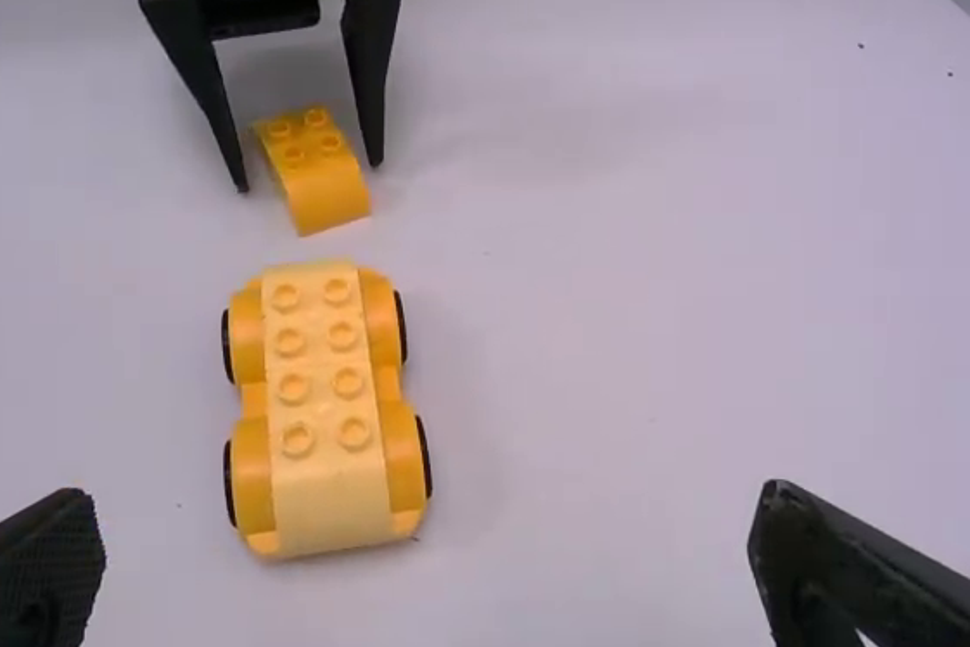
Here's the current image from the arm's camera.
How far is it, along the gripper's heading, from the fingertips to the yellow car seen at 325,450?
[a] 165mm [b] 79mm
b
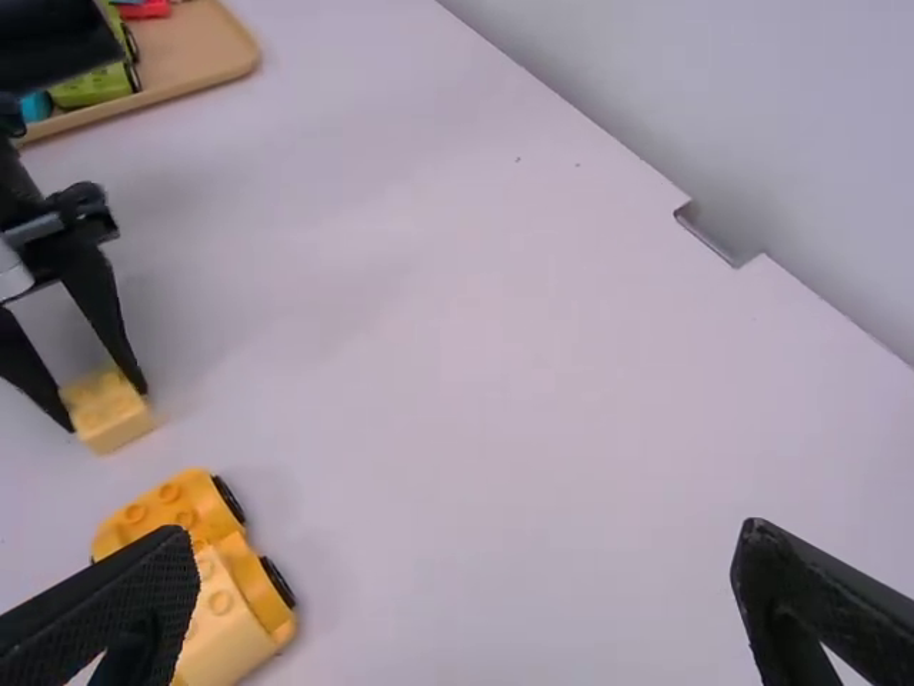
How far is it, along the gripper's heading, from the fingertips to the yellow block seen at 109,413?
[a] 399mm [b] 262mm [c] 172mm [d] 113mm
c
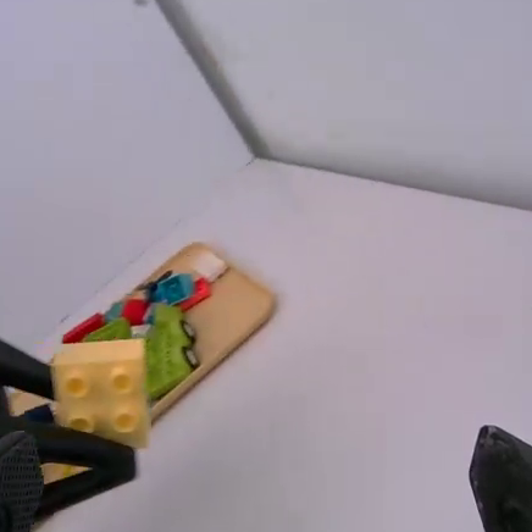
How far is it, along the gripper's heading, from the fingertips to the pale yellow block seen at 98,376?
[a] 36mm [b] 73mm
b
